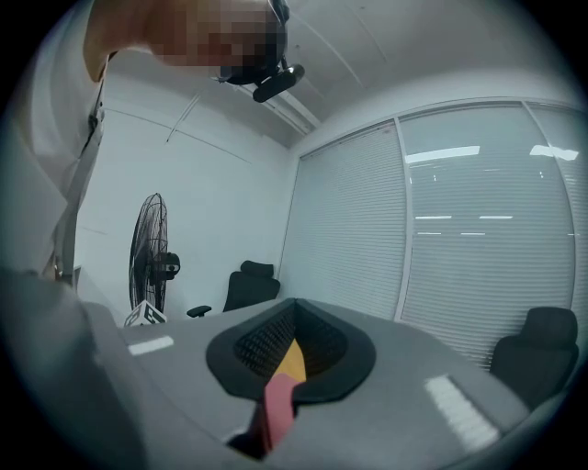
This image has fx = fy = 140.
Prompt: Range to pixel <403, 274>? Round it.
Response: The depth is 63 cm.

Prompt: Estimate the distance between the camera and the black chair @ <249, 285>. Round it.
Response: Somewhere near 131 cm.

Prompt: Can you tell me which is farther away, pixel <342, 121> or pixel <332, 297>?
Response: The more distant is pixel <342, 121>.

